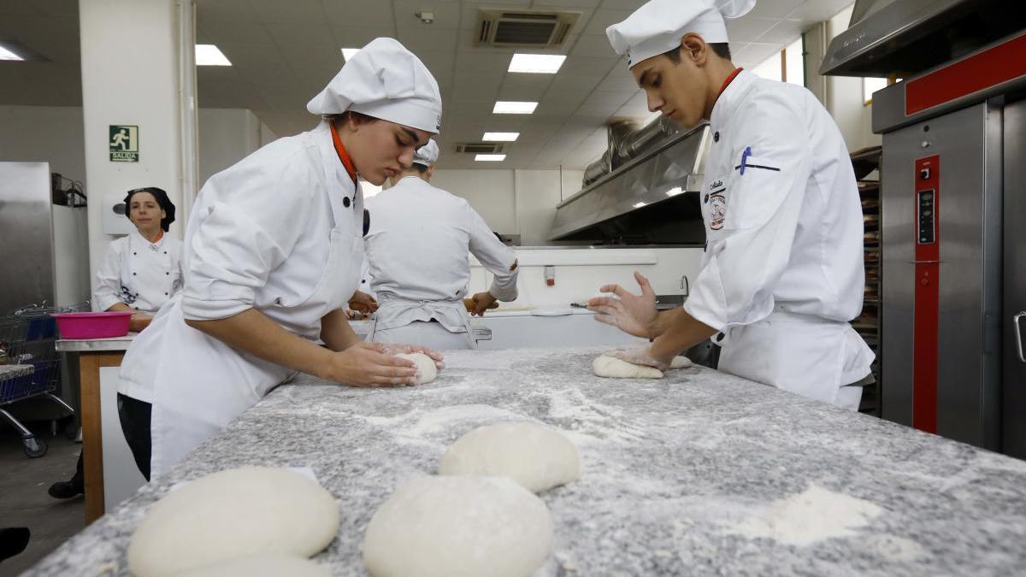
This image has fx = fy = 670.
Operator: For the student in white chef jacket @ x=278, y=263 and the pink plastic bowl, whose distance to the camera is larger?
[a] the student in white chef jacket
[b] the pink plastic bowl
Robot: [b]
Operator: For my depth test, please say which of pixel x=428, y=276 and the black trousers @ x=137, y=430 is the farther object.
[a] pixel x=428, y=276
[b] the black trousers @ x=137, y=430
Robot: [a]
Operator: What is the depth value of the white chef hat @ x=384, y=87?
[a] 1.60 m
[b] 0.90 m
Robot: [a]
Operator: For this image, determine the depth of the white apron @ x=227, y=369.
[a] 0.30 m
[b] 0.90 m
[c] 0.52 m
[d] 1.54 m
Robot: [d]
Operator: How far does pixel x=657, y=33 lie from the point of view of this shot?
[a] 1.70 m
[b] 1.08 m
Robot: [a]
Operator: At what distance from the camera does pixel x=830, y=185 appear?
[a] 0.45 m
[b] 1.63 m
[c] 0.85 m
[d] 0.23 m
Robot: [b]
Operator: In this picture, how far from the camera is pixel x=825, y=251?
[a] 2.78 m
[b] 7.91 m
[c] 4.68 m
[d] 1.64 m
Robot: [d]
Operator: Distance, the white chef hat @ x=384, y=87 to the white apron @ x=227, y=369?
[a] 0.75 m
[b] 1.28 m
Robot: [a]
